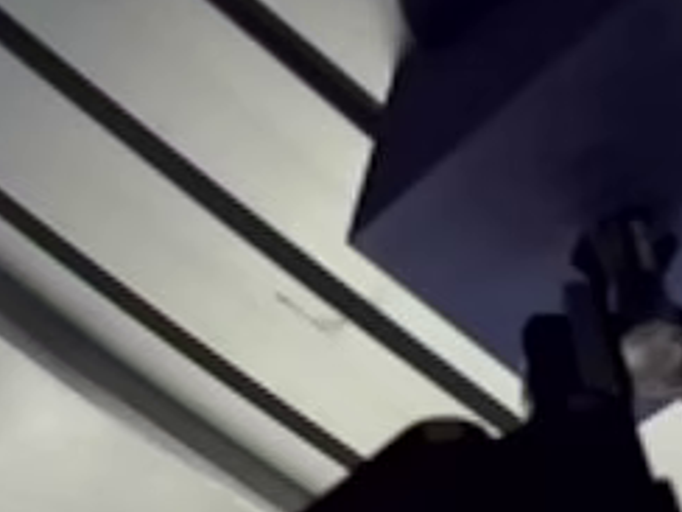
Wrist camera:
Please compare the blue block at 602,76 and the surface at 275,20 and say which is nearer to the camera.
The blue block at 602,76.
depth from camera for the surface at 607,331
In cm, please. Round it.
16 centimetres.
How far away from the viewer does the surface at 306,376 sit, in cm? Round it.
32 centimetres.
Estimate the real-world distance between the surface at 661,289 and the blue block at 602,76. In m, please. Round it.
0.04 metres.
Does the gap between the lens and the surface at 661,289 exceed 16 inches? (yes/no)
No.
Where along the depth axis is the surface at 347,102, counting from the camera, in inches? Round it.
11 inches.
